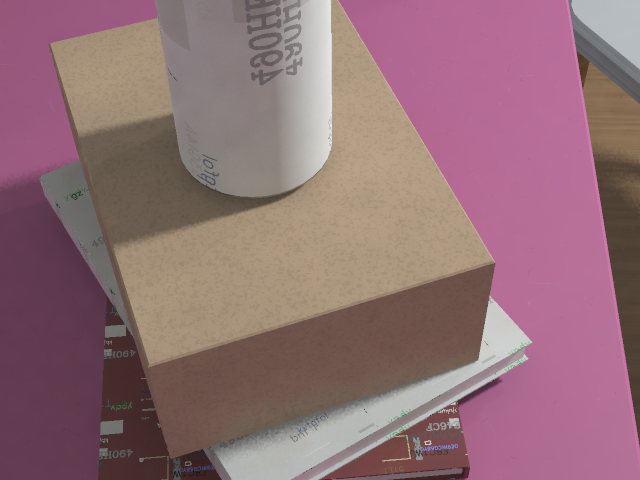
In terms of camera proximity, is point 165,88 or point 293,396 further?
point 165,88

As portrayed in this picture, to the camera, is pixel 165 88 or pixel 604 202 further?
pixel 604 202

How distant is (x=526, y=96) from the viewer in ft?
2.07

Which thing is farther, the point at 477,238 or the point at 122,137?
the point at 122,137

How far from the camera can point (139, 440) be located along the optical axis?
476 millimetres

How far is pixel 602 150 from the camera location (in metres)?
1.46

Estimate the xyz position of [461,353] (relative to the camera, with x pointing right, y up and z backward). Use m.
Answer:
(0.062, -0.050, -0.473)

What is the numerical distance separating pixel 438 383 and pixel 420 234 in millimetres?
77

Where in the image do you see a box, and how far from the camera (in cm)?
(277, 266), 42.8 cm

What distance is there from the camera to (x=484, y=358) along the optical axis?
484mm

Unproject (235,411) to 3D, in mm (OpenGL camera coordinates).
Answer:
(-35, -70, -443)

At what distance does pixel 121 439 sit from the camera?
47.7 cm

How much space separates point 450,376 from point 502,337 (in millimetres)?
33

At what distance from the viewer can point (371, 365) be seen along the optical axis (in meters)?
0.45

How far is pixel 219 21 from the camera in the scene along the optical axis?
0.38 m

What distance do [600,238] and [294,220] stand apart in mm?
195

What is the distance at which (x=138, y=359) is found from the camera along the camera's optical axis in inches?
19.83

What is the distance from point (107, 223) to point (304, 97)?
9.9cm
